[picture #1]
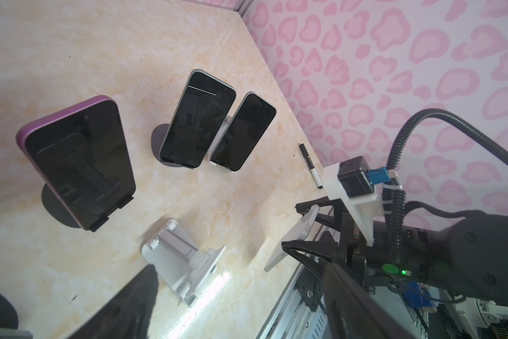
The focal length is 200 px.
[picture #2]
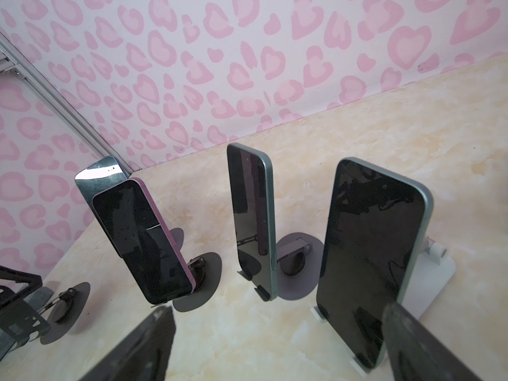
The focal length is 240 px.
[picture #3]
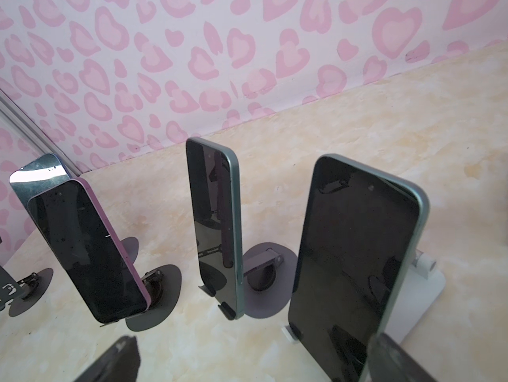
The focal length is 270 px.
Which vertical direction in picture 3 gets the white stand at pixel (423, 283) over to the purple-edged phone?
up
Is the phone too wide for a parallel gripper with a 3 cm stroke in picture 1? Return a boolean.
True
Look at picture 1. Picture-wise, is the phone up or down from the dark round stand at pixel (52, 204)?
up
